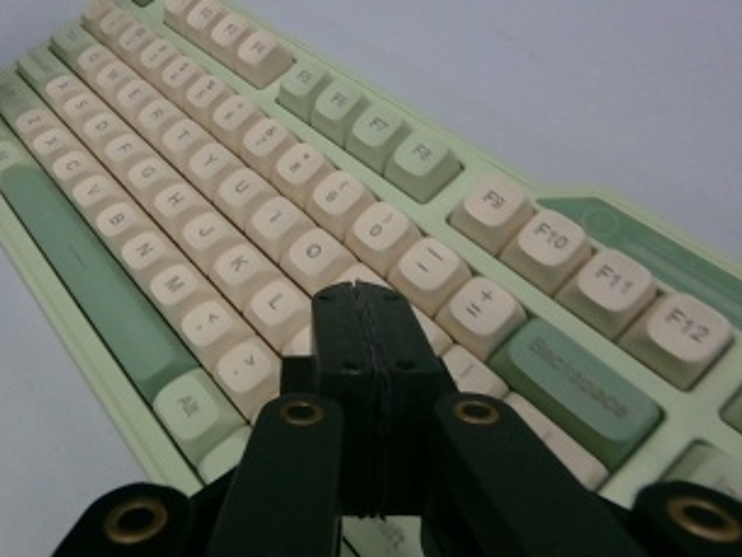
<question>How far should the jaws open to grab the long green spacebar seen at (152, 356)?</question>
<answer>1.7 cm</answer>
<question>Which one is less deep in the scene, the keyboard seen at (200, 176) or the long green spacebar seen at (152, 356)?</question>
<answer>the long green spacebar</answer>
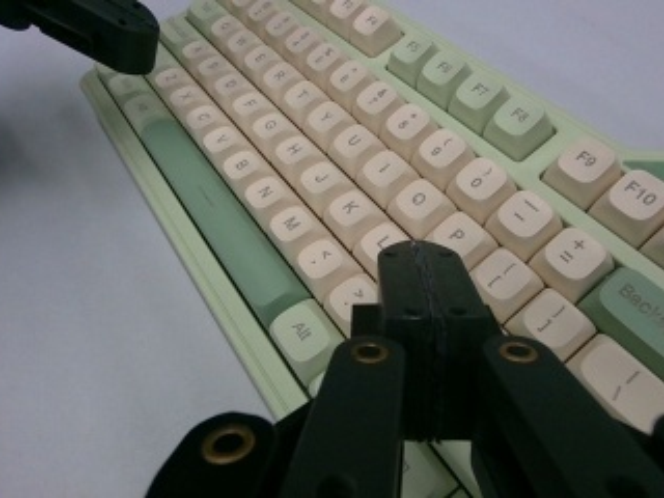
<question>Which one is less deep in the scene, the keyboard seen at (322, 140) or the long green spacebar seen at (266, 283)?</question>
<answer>the long green spacebar</answer>
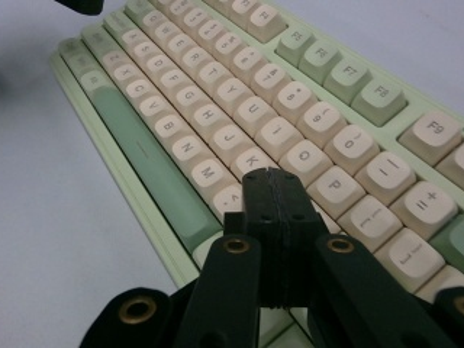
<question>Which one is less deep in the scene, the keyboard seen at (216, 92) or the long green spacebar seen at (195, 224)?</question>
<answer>the long green spacebar</answer>
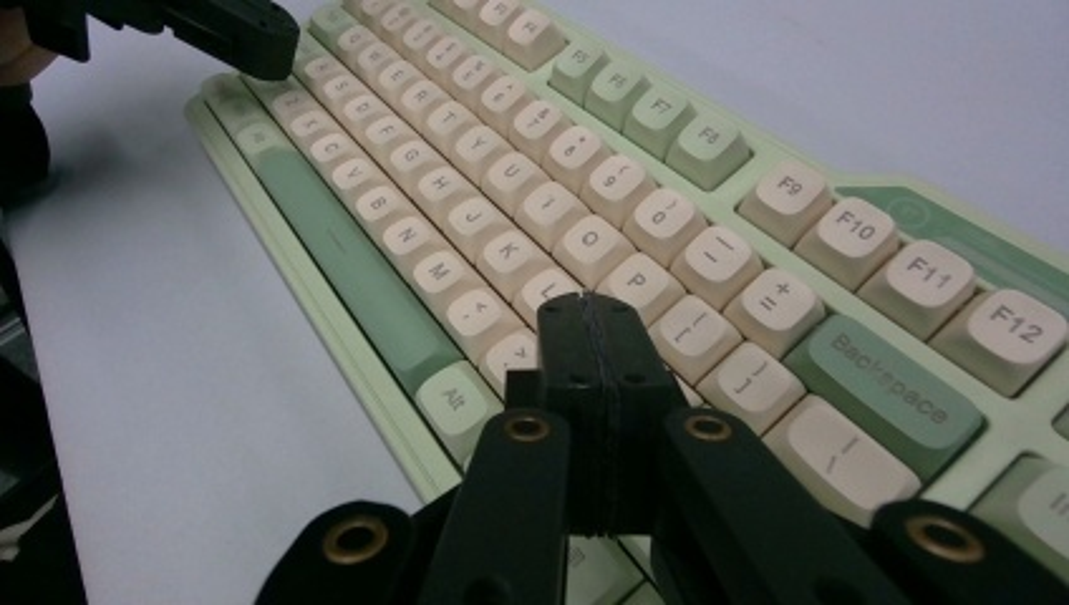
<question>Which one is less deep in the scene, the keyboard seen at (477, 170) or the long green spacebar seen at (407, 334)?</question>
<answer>the long green spacebar</answer>
